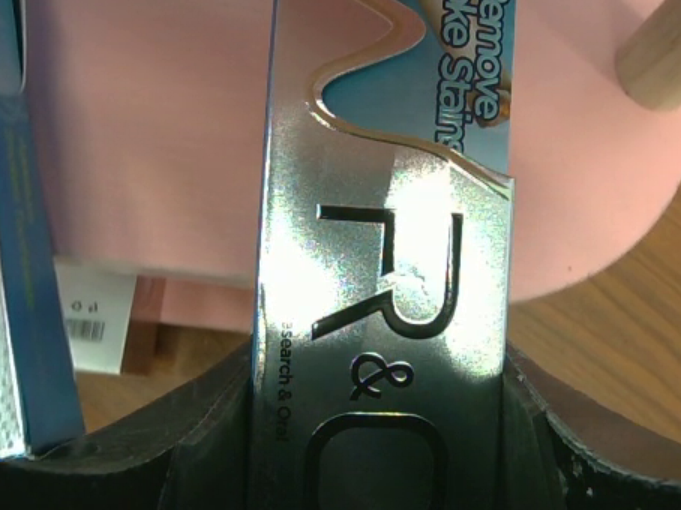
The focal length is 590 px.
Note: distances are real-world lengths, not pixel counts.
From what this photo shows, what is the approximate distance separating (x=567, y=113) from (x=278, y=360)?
0.464 ft

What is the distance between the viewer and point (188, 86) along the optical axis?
184mm

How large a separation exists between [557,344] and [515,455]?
329mm

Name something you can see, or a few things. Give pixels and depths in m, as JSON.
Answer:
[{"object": "blue-and-silver cardboard toothpaste box", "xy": [386, 273], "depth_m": 0.106}]

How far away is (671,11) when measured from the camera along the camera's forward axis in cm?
17.1

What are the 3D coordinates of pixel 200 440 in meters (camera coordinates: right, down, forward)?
(-0.019, 0.025, 0.081)

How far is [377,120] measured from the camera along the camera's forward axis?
107 millimetres

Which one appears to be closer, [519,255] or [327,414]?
[327,414]

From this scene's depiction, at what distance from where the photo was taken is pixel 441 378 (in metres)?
0.107

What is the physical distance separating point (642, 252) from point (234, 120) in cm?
32.7

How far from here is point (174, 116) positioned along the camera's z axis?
0.594 ft

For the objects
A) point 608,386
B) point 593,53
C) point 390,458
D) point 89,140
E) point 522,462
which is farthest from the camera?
point 608,386

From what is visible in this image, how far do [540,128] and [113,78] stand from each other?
0.442ft

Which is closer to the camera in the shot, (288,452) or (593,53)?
(288,452)

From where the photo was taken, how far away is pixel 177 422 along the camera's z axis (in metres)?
0.088

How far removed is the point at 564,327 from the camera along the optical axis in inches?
14.91

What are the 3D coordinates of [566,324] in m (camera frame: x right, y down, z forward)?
(0.149, 0.046, 0.379)

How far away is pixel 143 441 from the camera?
0.080m
